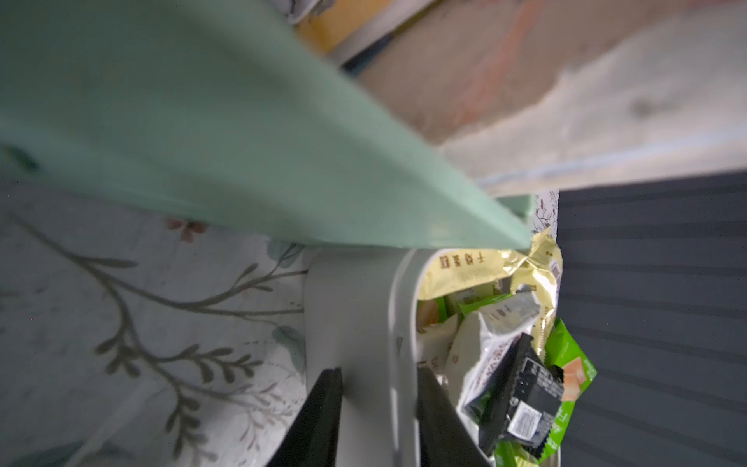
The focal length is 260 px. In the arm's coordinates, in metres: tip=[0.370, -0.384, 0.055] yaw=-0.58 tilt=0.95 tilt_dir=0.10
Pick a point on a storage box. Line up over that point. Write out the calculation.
Storage box: pixel (400, 323)
Going straight down, the gripper lands at: (319, 357)
Gap right in the picture ≈ -0.005 m, ignoring height (the point only appears right of the landing spot because of the viewpoint)
Gap up in the picture ≈ 0.023 m
Picture right, in the arm's axes = (cos(yaw), sin(yaw)) = (cos(-0.58), sin(-0.58)) = (0.836, -0.548)
Picture up, in the arm's axes = (-sin(yaw), cos(yaw)) = (0.548, 0.836)
Move = gap right × picture right + gap up × picture up = -0.005 × (0.836, -0.548) + 0.023 × (0.548, 0.836) = (0.008, 0.022) m
New position = tip + move = (0.370, -0.384) + (0.008, 0.022) = (0.378, -0.362) m
Distance to move = √(0.008² + 0.022²) = 0.023 m
Lined up before moving (within 0.02 m)? 0.023 ≥ 0.02, so no
